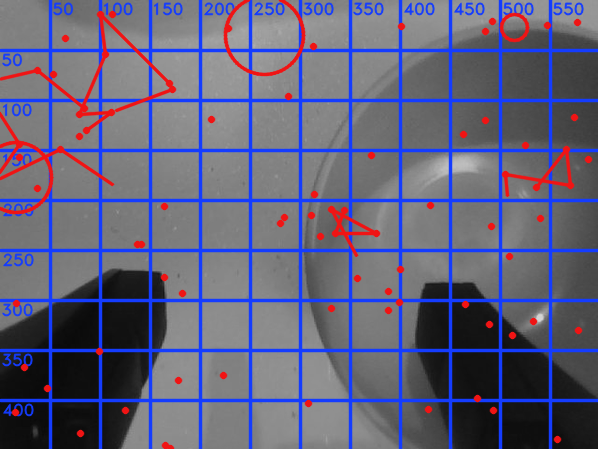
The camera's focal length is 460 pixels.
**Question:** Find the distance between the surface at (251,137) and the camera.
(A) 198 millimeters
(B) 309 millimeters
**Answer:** A

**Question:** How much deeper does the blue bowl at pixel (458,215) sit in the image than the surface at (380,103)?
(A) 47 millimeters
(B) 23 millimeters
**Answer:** A

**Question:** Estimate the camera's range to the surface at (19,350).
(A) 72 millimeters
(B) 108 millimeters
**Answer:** A

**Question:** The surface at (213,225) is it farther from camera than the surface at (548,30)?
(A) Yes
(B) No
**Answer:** A

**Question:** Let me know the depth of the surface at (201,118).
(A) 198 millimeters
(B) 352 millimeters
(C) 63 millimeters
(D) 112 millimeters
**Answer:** A

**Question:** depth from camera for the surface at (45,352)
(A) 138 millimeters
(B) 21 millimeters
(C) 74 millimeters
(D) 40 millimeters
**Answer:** C

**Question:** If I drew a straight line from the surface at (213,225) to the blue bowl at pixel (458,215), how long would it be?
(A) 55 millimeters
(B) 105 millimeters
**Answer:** B

